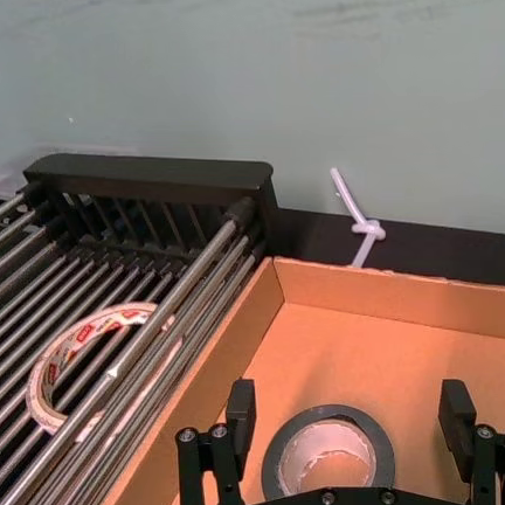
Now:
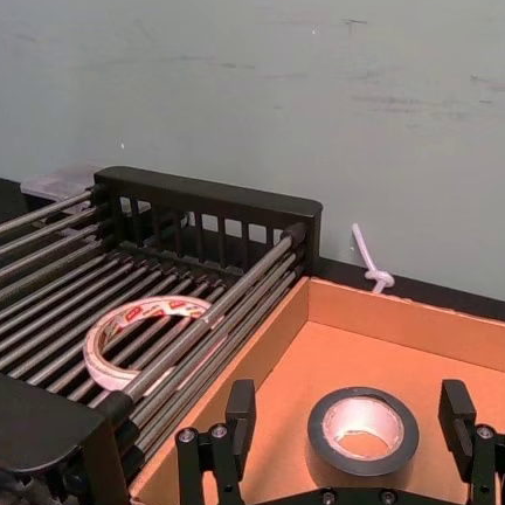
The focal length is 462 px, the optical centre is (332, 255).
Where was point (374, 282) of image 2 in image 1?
[362, 236]
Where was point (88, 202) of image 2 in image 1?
[25, 205]
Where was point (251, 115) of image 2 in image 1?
[185, 59]
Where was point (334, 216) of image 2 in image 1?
[306, 163]
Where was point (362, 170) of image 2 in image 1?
[326, 104]
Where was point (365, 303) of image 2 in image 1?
[342, 280]
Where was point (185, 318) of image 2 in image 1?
[144, 326]
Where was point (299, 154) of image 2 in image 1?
[251, 97]
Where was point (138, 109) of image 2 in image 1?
[68, 74]
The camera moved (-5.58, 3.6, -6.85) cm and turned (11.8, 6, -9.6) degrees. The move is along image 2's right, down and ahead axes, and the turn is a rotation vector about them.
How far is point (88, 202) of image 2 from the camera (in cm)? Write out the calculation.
Same point in image 1: (25, 205)
Lens distortion: small
Without the rotation = (25, 205) rotated by (-11.8, -6, 9.6) degrees = (-40, 242)
Shift in x = -40 − 88 = -128 px
Pixels from centre = -40 − 332 = -372 px
Depth = (focal length × move right − pixels from centre × move ahead) ÷ shift = (462 × (-5.58) − (-372) × (-6.85)) ÷ (-128) = (-2577.96 − 2548.2) ÷ (-128) = -5126.16 ÷ (-128) = 40.0 cm
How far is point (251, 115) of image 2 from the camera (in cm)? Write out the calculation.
Same point in image 1: (185, 59)
Lens distortion: small
Without the rotation = (185, 59) rotated by (-11.8, -6, 9.6) degrees = (168, 134)
Shift in x = 168 − 251 = -83 px
Pixels from centre = 168 − 332 = -164 px
Depth = (focal length × move right − pixels from centre × move ahead) ÷ shift = (462 × (-5.58) − (-164) × (-6.85)) ÷ (-83) = (-2577.96 − 1123.4) ÷ (-83) = -3701.36 ÷ (-83) = 44.6 cm
